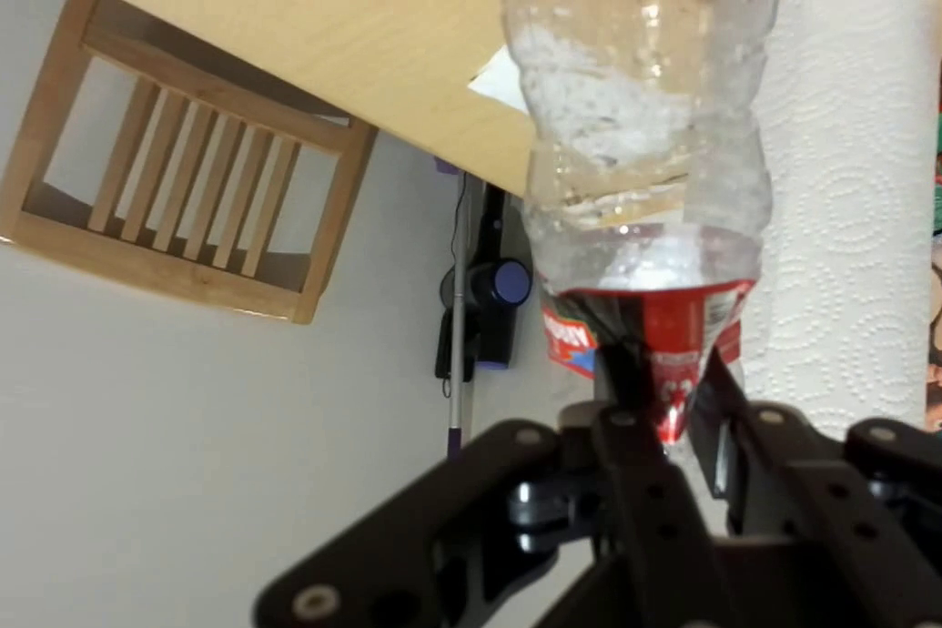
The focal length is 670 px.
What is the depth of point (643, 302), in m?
0.144
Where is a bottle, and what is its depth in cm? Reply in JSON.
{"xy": [645, 212], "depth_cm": 14.9}
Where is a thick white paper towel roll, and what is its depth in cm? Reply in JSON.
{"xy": [835, 319], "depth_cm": 30.5}
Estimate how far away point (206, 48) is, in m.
1.099
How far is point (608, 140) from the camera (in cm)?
15.1
